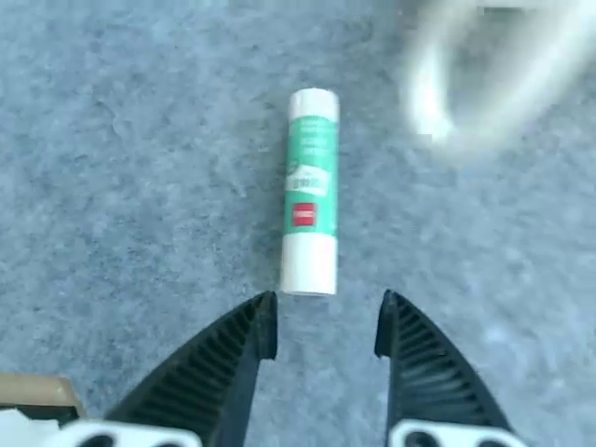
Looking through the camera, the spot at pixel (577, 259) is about 16.3 centimetres away.
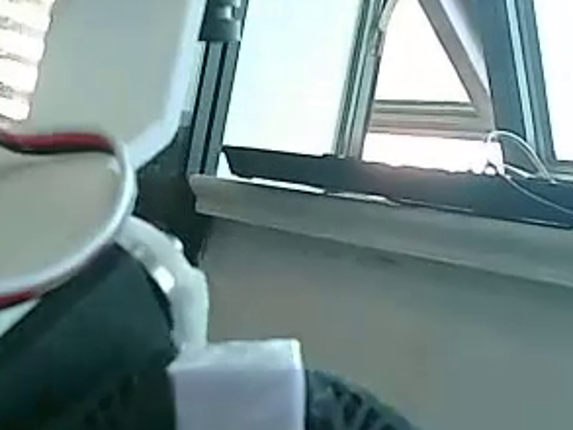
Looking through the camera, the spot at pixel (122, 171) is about 11.9 centimetres away.
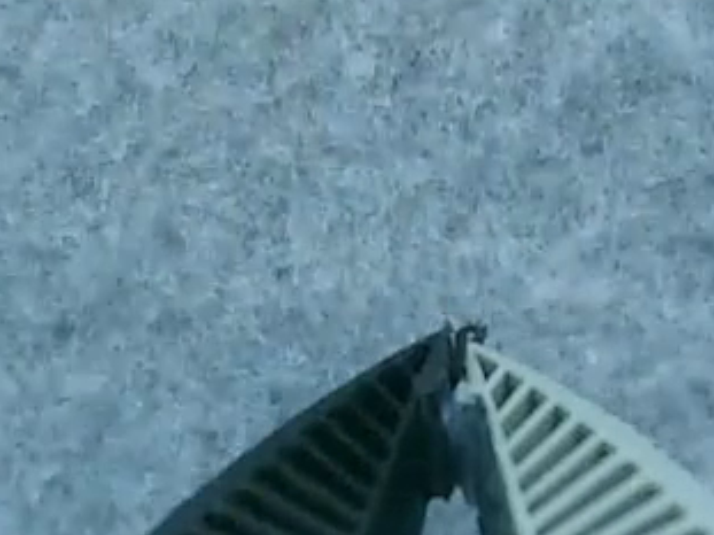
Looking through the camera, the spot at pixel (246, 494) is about 10.4 centimetres away.
